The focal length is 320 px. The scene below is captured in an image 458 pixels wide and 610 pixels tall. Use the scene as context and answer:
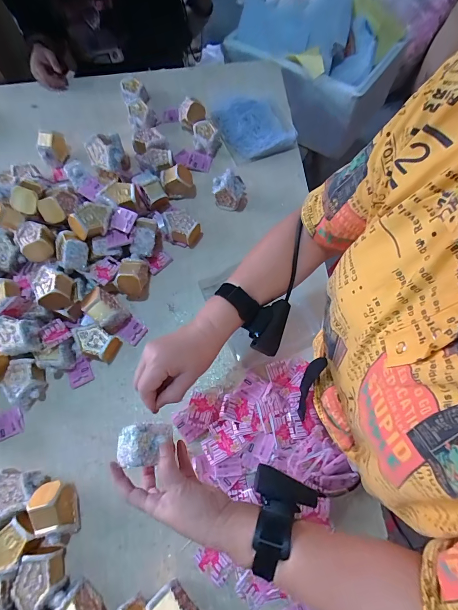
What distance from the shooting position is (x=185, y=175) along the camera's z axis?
760 mm

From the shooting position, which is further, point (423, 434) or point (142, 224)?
point (142, 224)

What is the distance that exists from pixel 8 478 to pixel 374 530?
618 millimetres

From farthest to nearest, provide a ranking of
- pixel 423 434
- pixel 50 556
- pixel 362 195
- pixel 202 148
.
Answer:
pixel 202 148 > pixel 50 556 > pixel 362 195 > pixel 423 434

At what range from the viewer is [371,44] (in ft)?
3.306

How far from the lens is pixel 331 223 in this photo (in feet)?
1.197

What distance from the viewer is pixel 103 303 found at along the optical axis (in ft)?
1.977

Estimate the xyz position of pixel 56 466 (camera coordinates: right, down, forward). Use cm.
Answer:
(-30.5, 28.7, 56.4)

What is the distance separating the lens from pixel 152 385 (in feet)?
1.137

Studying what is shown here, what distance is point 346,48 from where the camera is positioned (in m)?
1.065

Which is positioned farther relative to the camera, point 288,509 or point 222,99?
point 222,99

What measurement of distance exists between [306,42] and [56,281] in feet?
3.782

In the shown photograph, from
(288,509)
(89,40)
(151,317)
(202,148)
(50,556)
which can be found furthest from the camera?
(89,40)

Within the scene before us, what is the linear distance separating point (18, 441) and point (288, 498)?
0.503 meters

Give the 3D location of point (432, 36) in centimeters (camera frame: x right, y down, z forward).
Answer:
(103.4, -136.8, 162.0)

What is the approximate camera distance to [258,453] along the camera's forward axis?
55.1 centimetres

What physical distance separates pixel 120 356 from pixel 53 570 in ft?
1.125

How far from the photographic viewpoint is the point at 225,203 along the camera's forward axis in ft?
2.483

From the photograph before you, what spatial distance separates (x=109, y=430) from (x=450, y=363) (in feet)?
1.847

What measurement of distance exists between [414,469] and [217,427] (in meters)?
0.392

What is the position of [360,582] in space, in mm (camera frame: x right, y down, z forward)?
(115, 243, 278)

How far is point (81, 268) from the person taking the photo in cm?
64.8
